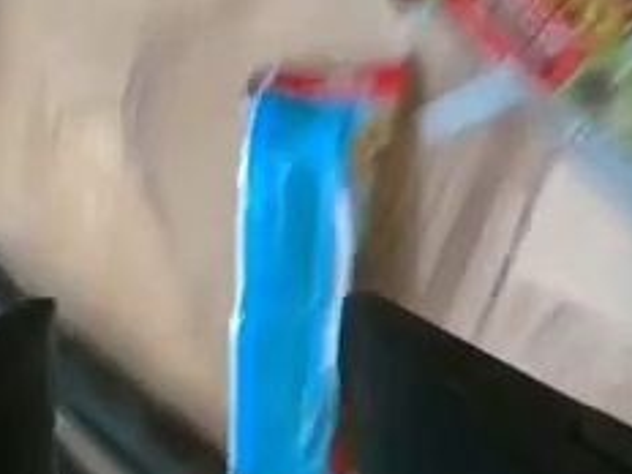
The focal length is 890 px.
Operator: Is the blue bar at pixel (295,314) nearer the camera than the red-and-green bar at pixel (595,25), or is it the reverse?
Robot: red-and-green bar
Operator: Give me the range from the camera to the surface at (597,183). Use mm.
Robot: 213
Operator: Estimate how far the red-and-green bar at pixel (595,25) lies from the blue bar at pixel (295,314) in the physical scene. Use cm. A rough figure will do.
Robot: 10
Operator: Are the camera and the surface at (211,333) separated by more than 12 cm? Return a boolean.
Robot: True
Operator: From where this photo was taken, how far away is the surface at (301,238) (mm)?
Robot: 230
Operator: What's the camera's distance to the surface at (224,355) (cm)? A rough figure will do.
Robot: 29
